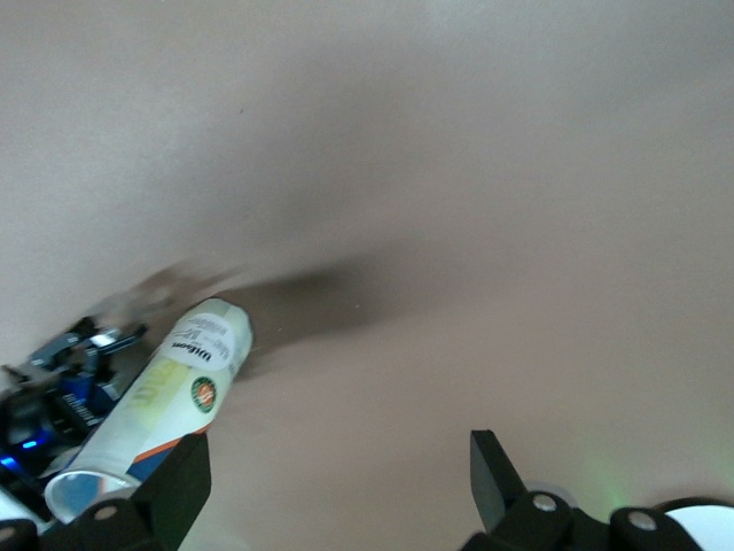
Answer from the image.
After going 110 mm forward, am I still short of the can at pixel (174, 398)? Yes
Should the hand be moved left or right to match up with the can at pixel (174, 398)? Left
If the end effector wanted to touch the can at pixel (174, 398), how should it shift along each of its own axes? 135 mm to the left, 52 mm down and 166 mm forward
